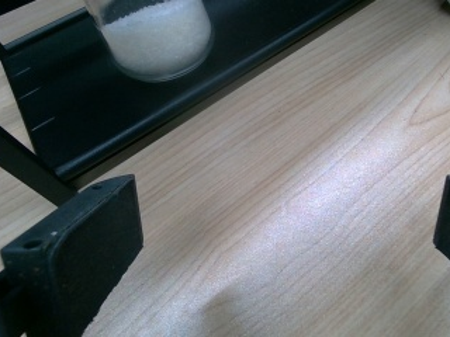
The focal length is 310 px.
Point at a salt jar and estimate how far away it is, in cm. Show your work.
Pixel: (158, 34)
Edge pixels: (104, 40), (211, 40)
Size in the image = 211 − 104 = 107 px
Physical size ≈ 6.0 cm
Distance from the camera = focal length × physical size / size in the image = 310 × 6.0 / 107 = 17.4 cm
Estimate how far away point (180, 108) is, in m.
0.168
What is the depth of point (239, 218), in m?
0.131
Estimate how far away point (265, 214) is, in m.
0.130
